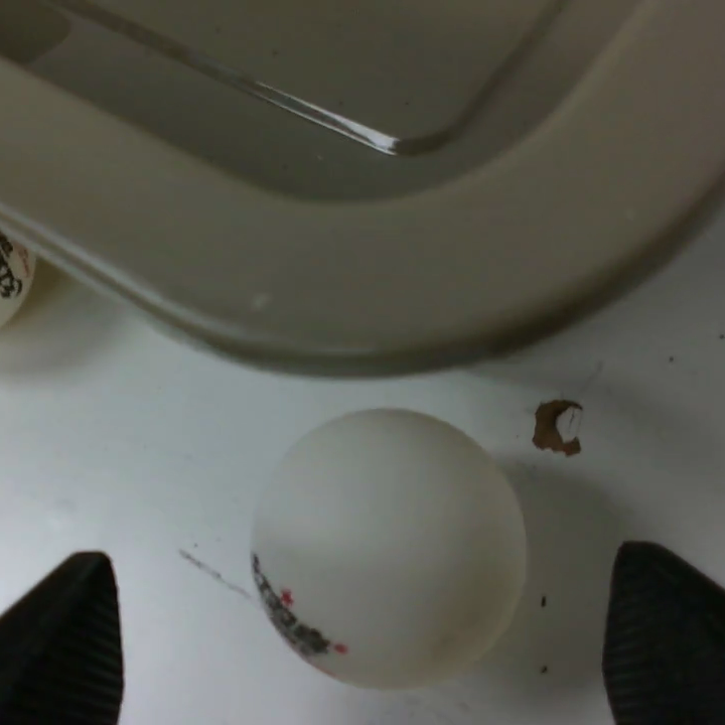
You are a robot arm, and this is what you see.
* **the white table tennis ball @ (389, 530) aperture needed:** 4 cm
